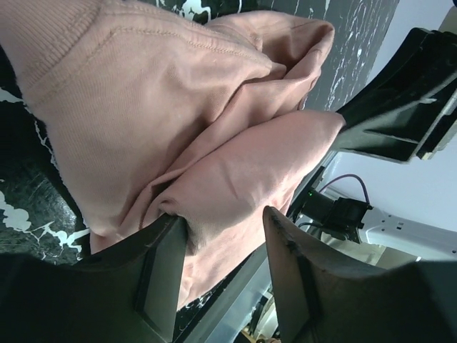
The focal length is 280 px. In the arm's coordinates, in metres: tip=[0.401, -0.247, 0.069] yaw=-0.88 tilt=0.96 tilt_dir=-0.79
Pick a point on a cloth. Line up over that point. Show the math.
Cloth: at (170, 114)
Going straight down, the gripper lands at: (226, 210)
Error right in the picture ≈ 0.002 m
Error up in the picture ≈ 0.045 m
Picture right, in the arm's axes = (cos(yaw), sin(yaw)) = (cos(-0.88), sin(-0.88)) = (0.637, -0.771)
Picture up, in the arm's axes = (-sin(yaw), cos(yaw)) = (0.771, 0.637)
Move = error right × picture right + error up × picture up = 0.002 × (0.637, -0.771) + 0.045 × (0.771, 0.637) = (0.036, 0.027) m
New position = tip + move = (0.401, -0.247) + (0.036, 0.027) = (0.437, -0.220) m
Distance to move = √(0.036² + 0.027²) = 0.045 m
Lined up before moving (within 0.02 m)? 0.045 ≥ 0.02, so no
